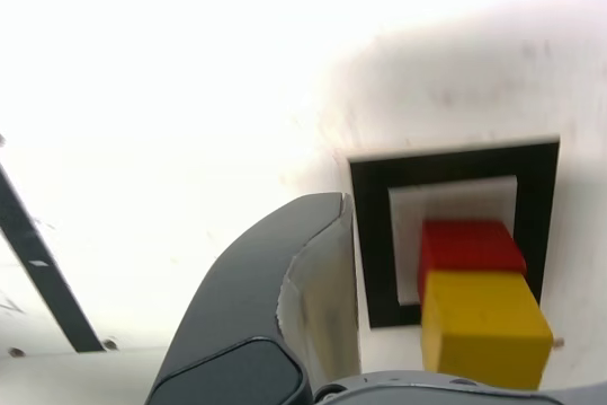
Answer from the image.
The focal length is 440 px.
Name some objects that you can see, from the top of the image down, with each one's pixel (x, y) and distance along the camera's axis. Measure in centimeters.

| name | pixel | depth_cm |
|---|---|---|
| red block | [458, 245] | 20.3 |
| yellow block | [483, 327] | 16.1 |

